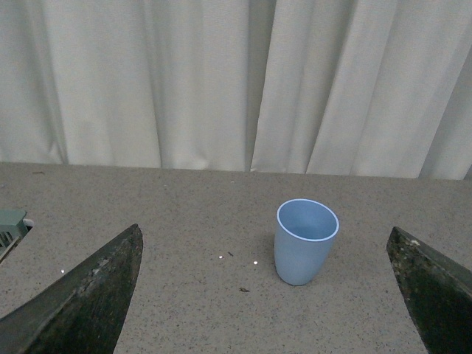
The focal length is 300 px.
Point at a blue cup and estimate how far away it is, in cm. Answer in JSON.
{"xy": [304, 240], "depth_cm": 34.4}
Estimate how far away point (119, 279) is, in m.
0.083
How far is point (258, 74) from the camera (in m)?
0.562
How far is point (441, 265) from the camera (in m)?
0.077
